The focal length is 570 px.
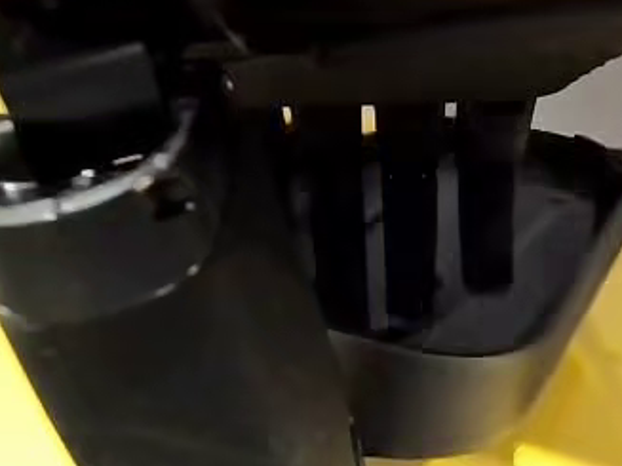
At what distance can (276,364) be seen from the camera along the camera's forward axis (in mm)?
63

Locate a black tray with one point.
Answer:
(512, 307)

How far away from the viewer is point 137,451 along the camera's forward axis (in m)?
0.062

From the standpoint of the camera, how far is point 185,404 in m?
0.060

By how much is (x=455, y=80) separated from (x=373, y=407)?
0.058 m

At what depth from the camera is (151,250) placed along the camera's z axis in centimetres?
5.3

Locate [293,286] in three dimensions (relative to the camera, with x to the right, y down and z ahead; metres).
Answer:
(-0.002, 0.006, 0.064)

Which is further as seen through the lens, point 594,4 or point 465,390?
point 465,390

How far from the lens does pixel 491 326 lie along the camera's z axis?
0.328 ft

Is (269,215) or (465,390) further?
(465,390)

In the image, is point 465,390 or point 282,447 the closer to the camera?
point 282,447

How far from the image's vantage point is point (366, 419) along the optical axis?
0.330ft

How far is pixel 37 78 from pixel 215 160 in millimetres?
17

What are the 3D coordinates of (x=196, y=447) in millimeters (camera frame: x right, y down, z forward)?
(-12, 23, 63)

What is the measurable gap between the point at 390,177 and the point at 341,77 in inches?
1.47

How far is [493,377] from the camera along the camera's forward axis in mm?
98

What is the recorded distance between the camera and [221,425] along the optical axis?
62 mm

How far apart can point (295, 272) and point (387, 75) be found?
0.96 inches
